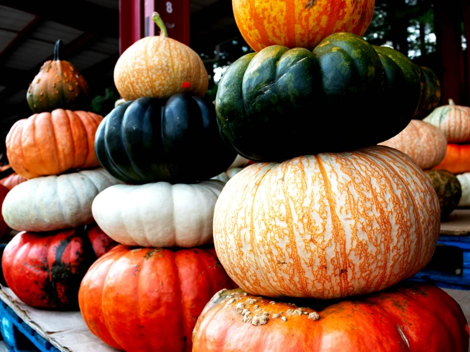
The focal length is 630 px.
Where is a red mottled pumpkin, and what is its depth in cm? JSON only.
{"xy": [53, 265], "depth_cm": 153.1}
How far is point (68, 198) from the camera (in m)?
1.56
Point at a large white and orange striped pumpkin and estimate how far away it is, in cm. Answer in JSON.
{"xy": [326, 224], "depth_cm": 100.5}
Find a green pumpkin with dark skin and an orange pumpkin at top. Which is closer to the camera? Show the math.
Green pumpkin with dark skin: at (315, 98), depth ≈ 104.3 cm
Orange pumpkin at top: at (52, 143), depth ≈ 159.4 cm
Comparison: 104.3 < 159.4
Answer: green pumpkin with dark skin
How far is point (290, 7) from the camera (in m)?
1.09
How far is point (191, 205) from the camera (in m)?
1.33
